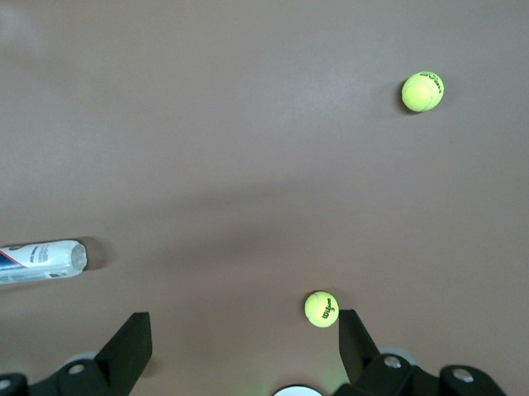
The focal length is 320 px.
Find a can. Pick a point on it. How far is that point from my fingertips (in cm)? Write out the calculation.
Where the fingertips would meet: at (245, 315), depth ≈ 16.4 cm
Can: at (41, 260), depth ≈ 63.5 cm
Forward = object depth - fingertip depth = 63.5 - 16.4 = 47.1 cm
Right of the fingertips ≈ -44.0 cm
Down from the fingertips ≈ 6.3 cm
Straight-line distance = √(forward² + right² + down²) = √(47.1² + (-44.0)² + 6.3²) = 64.8 cm
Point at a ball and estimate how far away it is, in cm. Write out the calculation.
Position in the image: (321, 309)
Edges: (321, 290), (321, 327)
Span in pixels = 327 - 290 = 37 px
Physical span ≈ 7.1 cm
Depth = focal length · physical span / span in pixels = 320 · 7.1 / 37 = 61.4 cm
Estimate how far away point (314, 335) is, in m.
0.702
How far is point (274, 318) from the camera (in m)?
0.699
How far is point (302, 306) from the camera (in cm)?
69.0
